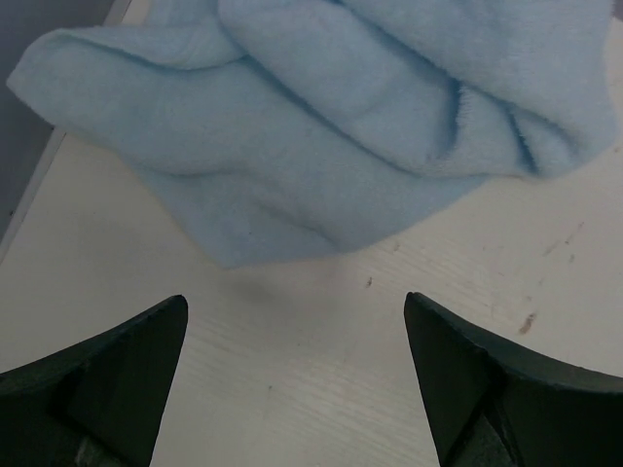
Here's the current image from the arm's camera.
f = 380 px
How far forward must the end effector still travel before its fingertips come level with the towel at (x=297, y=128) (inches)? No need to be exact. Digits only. 5
